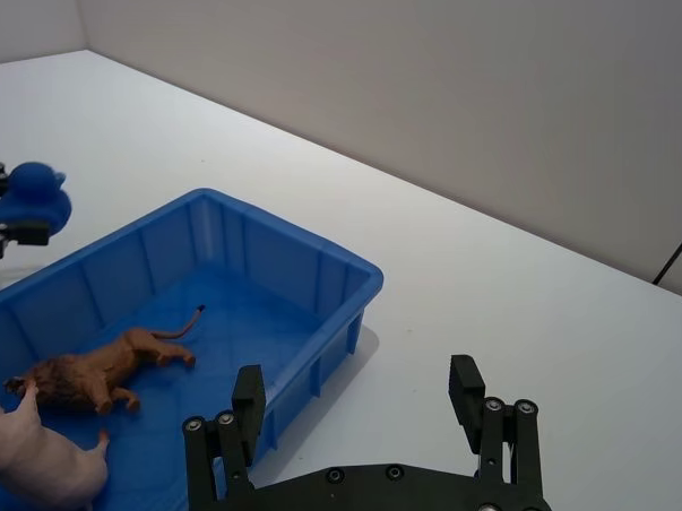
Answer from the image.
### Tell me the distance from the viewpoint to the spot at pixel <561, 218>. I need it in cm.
48 cm.

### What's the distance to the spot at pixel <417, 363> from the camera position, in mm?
335 mm.

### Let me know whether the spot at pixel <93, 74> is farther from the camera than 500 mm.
Yes.

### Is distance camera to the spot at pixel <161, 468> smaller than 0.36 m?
Yes.

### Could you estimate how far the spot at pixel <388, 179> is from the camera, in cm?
55 cm.

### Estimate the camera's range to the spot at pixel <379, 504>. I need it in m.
0.10 m.

